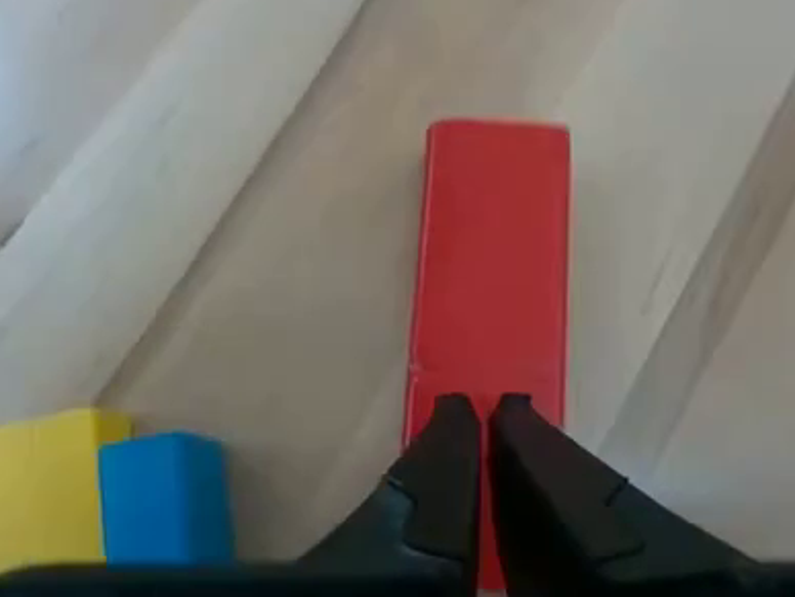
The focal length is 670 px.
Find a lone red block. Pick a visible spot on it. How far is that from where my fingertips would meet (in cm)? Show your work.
Where the fingertips would meet: pixel (485, 424), depth ≈ 11.0 cm
Lone red block: pixel (488, 302), depth ≈ 12.2 cm
Forward = object depth − fingertip depth = 12.2 − 11.0 = 1.2 cm
Right of the fingertips ≈ 0.2 cm
Down from the fingertips ≈ -2.0 cm
Total distance = √(forward² + right² + down²) = √(1.2² + 0.2² + (-2.0)²) = 2.3 cm
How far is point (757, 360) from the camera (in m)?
0.14
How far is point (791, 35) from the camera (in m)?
0.16
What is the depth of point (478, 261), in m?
0.12
